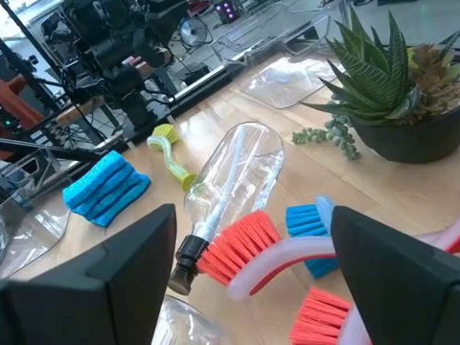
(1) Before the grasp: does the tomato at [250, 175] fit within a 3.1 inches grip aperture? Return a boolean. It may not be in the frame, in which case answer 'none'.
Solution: none
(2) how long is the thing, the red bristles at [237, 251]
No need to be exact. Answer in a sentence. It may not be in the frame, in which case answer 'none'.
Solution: End to end, the red bristles at [237, 251] spans about 3 inches.
